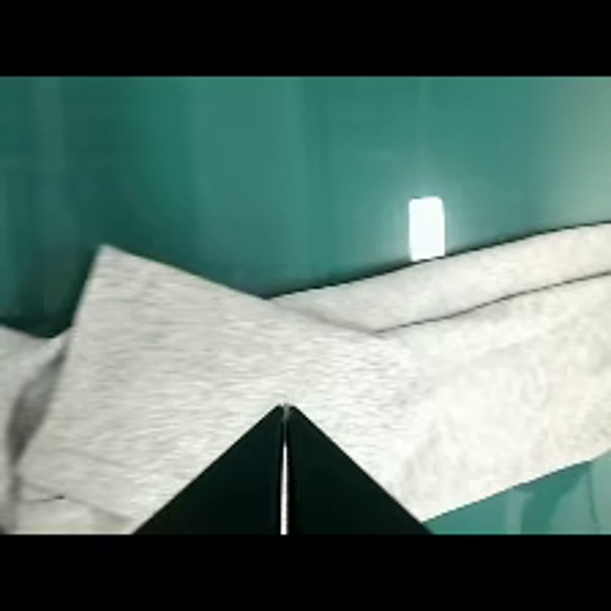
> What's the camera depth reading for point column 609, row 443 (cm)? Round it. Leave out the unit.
43
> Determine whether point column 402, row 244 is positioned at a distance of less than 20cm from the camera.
no
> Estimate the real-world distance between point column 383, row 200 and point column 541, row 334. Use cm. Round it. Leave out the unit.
14
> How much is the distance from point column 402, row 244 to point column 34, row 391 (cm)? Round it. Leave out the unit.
20
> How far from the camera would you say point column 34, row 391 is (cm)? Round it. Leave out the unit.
27
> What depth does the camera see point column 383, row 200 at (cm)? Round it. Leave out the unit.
35
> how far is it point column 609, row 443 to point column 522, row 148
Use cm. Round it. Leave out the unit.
20
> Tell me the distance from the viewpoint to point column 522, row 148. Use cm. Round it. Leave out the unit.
39
